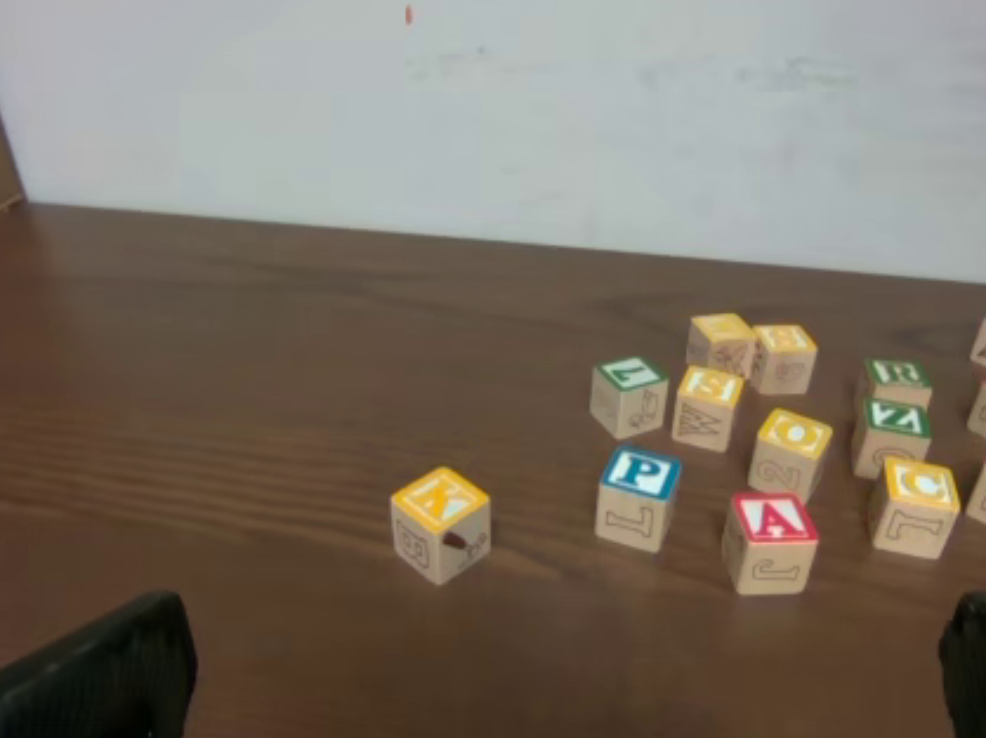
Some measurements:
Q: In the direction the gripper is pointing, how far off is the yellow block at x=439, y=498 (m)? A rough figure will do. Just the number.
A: 0.19
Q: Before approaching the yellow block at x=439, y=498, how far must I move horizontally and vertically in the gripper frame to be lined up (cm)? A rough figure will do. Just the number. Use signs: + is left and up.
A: (5, -11)
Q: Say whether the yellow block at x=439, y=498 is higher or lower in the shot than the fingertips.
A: higher
